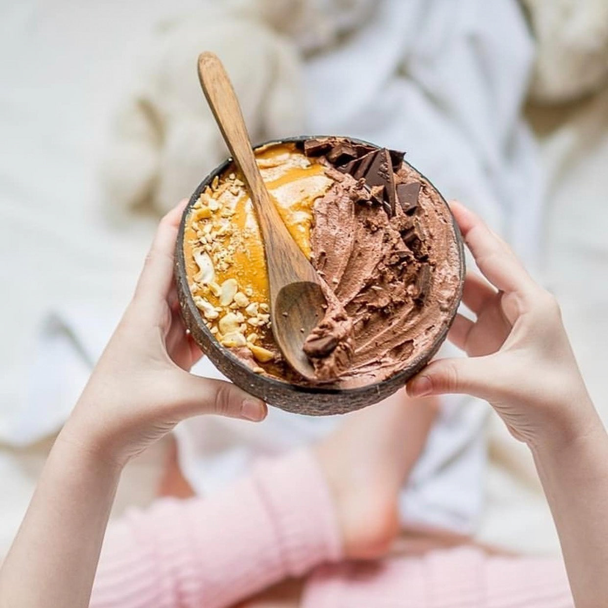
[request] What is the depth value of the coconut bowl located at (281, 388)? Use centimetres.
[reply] Its depth is about 55.2cm.
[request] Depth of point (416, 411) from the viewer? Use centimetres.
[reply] It's 85.1cm away.
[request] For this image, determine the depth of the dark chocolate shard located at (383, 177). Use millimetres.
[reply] The dark chocolate shard located at (383, 177) sits about 591mm away.
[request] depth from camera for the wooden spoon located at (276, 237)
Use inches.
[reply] It's roughly 22.5in from the lens.
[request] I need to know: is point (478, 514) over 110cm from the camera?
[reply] no
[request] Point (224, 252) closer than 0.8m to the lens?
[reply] yes
